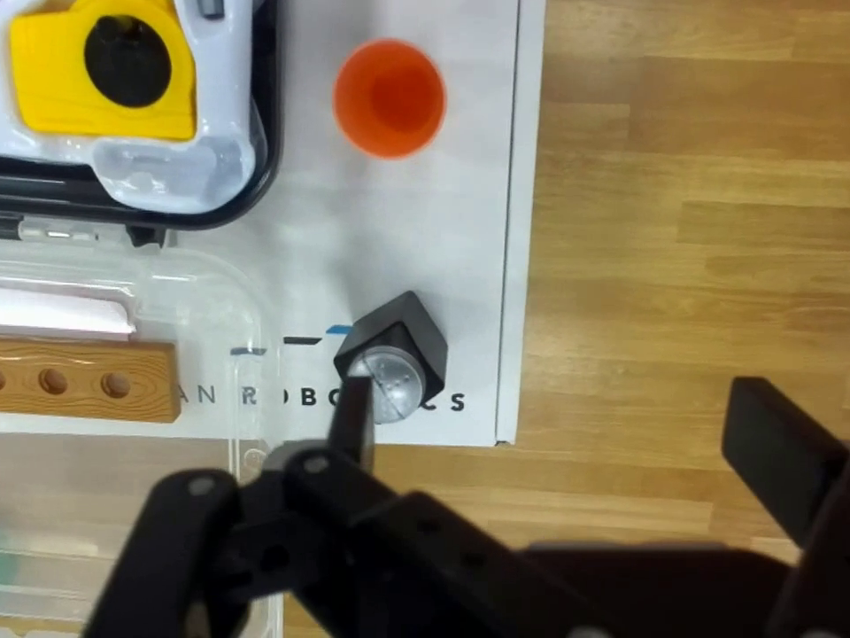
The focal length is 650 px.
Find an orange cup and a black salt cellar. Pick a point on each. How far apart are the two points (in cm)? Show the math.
Orange cup: at (389, 99), depth: about 25.9 cm
Black salt cellar: at (422, 329), depth: about 27.6 cm
Gap across the image: about 9.2 cm
Depth gap = 27.6 - 25.9 = 1.7 cm
Distance = sqrt(gap across the image^2 + depth gap^2) = sqrt(9.2^2 + 1.7^2) = 9.4 cm
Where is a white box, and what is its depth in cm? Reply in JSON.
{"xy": [386, 230], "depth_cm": 29.6}
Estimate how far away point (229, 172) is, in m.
0.248
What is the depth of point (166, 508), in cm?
10.2
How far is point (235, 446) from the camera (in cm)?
32.8
